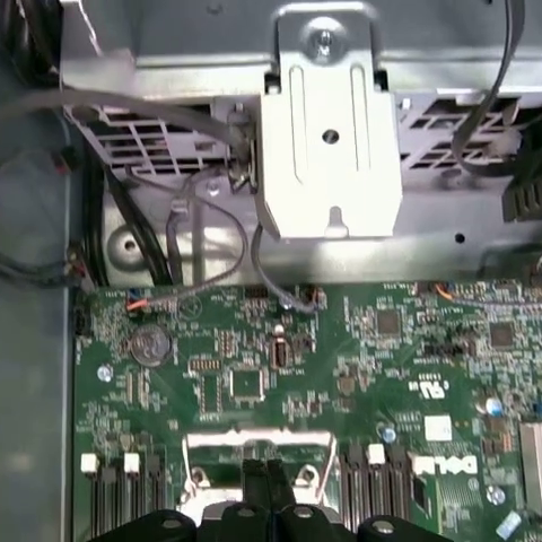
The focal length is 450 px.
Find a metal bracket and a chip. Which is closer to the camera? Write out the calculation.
Metal bracket: pixel (328, 153), depth ≈ 13.5 cm
Chip: pixel (501, 330), depth ≈ 22.9 cm
Comparison: 13.5 < 22.9
Answer: metal bracket
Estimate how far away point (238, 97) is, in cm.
13.8
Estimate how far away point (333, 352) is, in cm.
22.8
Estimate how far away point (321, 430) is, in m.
0.224
